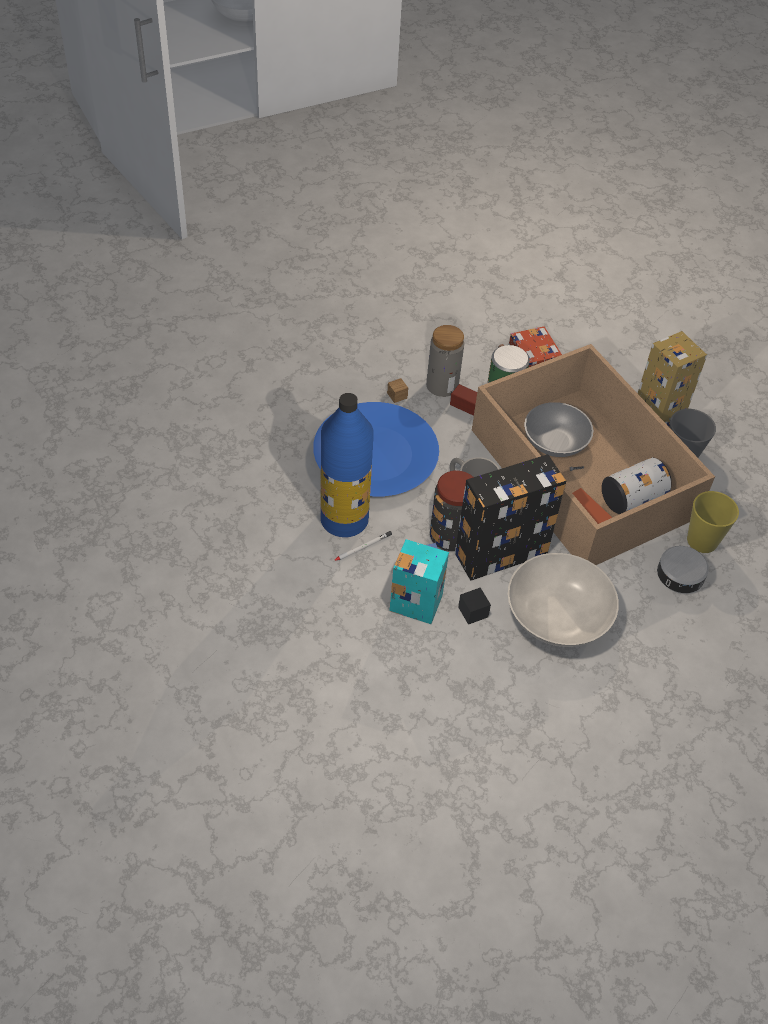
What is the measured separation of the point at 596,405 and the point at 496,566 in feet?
1.52

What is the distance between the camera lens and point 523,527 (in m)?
2.03

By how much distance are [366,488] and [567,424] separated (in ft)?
1.59

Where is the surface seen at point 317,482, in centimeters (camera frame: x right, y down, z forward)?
(-12.4, -5.5, 221.3)

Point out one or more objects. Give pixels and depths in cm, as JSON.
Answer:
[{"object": "box", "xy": [508, 516], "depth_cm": 197.9}]

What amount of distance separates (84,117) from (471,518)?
5.244 feet

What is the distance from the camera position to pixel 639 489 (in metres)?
2.15

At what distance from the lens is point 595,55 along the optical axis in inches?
125.53

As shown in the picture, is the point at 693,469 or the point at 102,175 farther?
the point at 102,175

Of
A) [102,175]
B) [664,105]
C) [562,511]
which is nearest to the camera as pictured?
[562,511]

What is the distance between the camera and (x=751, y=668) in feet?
6.57

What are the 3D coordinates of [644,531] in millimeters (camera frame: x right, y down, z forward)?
(466, 35, 2123)

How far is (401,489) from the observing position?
7.181 feet

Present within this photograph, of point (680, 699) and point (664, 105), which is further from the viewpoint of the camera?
point (664, 105)

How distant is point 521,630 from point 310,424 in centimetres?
59.8

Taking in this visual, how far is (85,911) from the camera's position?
169.6 centimetres

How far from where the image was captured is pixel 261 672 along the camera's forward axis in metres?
1.95

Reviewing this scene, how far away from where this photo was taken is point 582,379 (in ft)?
7.76
